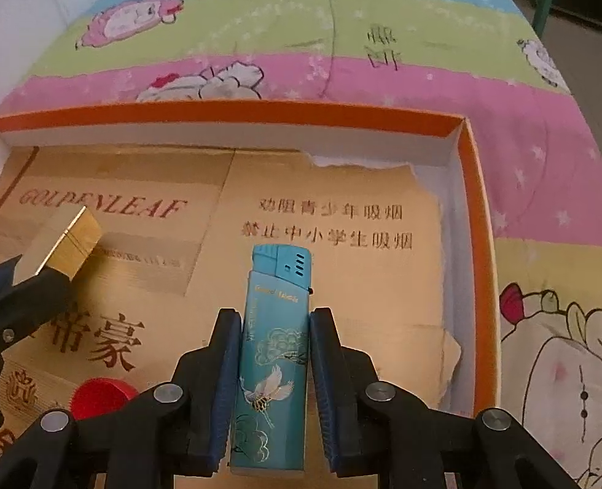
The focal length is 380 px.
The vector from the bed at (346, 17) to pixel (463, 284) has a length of 23.6 cm.
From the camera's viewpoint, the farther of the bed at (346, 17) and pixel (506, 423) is the bed at (346, 17).
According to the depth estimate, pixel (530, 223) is 16.3 cm from the camera.
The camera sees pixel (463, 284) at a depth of 13.8 cm.
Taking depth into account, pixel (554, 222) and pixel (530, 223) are 1.6 cm apart.
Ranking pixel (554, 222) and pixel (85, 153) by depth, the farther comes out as pixel (85, 153).
